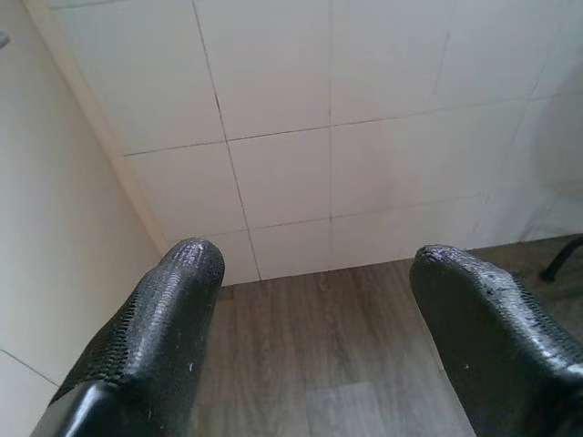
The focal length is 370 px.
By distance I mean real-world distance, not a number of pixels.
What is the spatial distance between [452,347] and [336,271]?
932 millimetres

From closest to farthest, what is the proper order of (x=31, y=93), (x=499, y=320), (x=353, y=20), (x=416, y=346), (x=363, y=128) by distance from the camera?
1. (x=499, y=320)
2. (x=31, y=93)
3. (x=353, y=20)
4. (x=363, y=128)
5. (x=416, y=346)

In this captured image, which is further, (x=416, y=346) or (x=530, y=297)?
(x=416, y=346)

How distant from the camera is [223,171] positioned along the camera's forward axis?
73.4 cm

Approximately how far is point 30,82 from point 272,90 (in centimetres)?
34.0

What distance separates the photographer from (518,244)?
102.6 centimetres

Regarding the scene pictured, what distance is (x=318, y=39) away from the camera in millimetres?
568

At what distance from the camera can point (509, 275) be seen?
0.243 ft

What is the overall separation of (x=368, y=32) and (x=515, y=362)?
23.57 inches

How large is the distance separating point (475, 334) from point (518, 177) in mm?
926

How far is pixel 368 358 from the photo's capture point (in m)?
0.832

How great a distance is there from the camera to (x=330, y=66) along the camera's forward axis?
0.601 metres

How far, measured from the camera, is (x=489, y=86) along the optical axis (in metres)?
0.664

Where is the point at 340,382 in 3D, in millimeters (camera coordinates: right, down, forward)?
(102, 359, 797)

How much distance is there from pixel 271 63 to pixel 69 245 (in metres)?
0.404

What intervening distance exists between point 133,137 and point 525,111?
741 mm

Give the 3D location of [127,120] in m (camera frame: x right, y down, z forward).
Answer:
(-0.284, -0.164, 0.633)

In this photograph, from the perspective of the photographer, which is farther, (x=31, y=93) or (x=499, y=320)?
(x=31, y=93)

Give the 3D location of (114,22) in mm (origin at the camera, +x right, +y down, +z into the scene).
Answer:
(-253, -275, 522)

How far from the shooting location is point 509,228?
978 millimetres

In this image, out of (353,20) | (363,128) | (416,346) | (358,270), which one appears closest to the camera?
(353,20)

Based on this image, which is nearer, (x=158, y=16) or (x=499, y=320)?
(x=499, y=320)

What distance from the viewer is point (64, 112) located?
1.817 feet
